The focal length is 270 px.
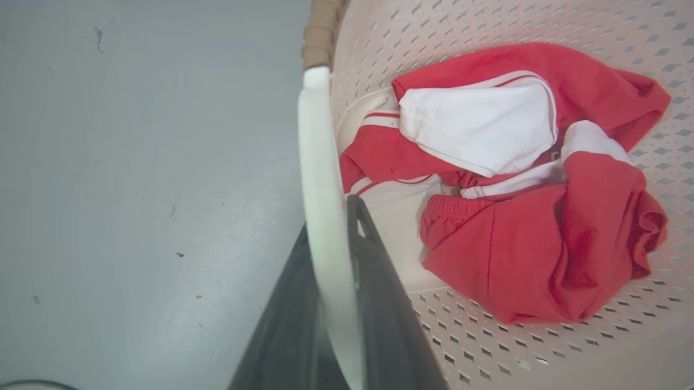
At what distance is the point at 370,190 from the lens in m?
0.286

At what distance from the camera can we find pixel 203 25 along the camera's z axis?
0.422 metres

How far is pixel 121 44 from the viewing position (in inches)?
16.68

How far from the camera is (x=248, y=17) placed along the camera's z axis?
1.397ft

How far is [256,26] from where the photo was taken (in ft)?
1.386

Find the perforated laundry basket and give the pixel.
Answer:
[542, 347]

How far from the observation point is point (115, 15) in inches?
16.81

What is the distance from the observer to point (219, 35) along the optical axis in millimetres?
418

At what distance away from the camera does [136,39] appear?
42.3cm
